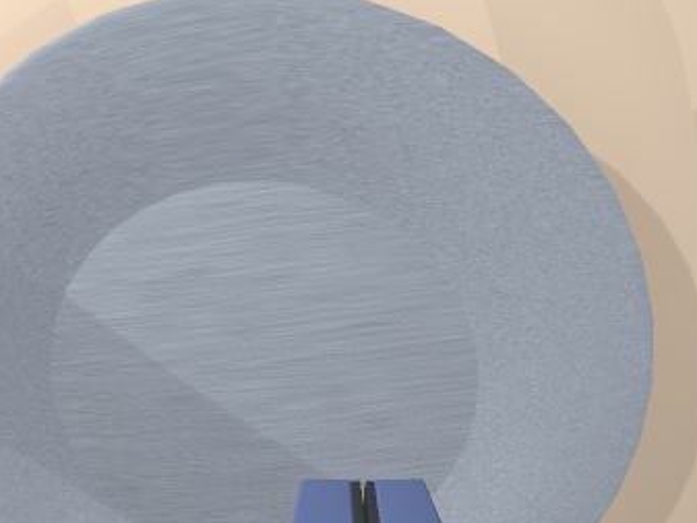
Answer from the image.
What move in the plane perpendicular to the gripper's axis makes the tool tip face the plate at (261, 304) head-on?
Left 24 millimetres, then up 16 millimetres.
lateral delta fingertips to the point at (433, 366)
Right 28 millimetres.
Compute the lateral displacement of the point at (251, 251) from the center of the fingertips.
Left 26 millimetres.
